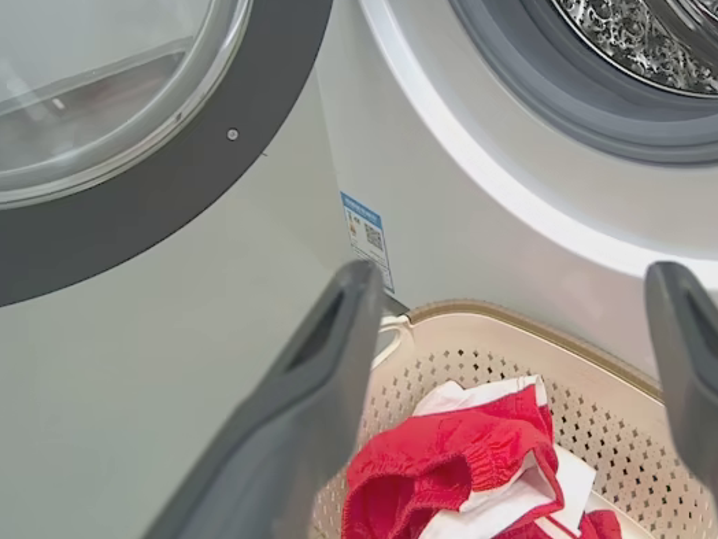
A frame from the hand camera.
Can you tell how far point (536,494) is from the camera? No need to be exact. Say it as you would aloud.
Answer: four hundred eight millimetres
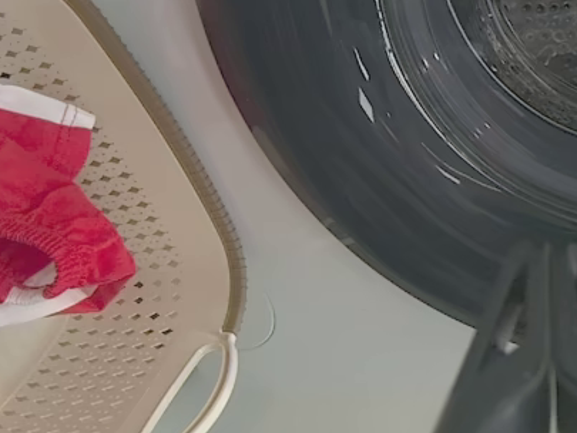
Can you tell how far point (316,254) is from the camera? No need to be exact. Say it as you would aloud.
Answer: five hundred seventeen millimetres
